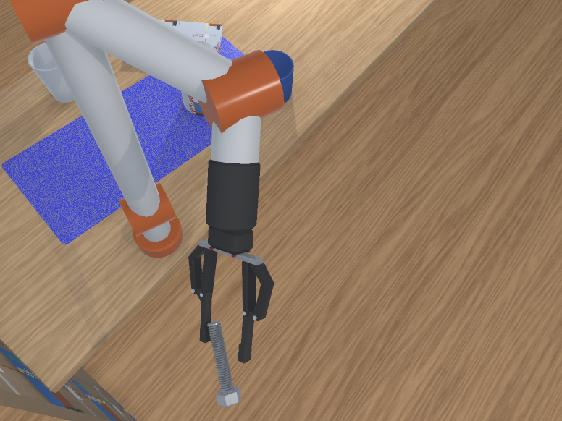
Is the bolt at (227, 390) in excess of 30 cm from the lens? Return a boolean. Answer: true
Let me know the depth of the surface at (106, 147). Answer: approximately 60.9 cm
Tell me the distance from the viewpoint to the surface at (284, 57). Answer: approximately 103.7 cm
Estimate the distance between the camera and the surface at (251, 106). Answer: approximately 48.2 cm
What is the depth value of the surface at (201, 326)? Answer: approximately 57.9 cm
is the surface at (140, 240) nearer to camera compared to the surface at (211, 36)
Return a boolean. Answer: true
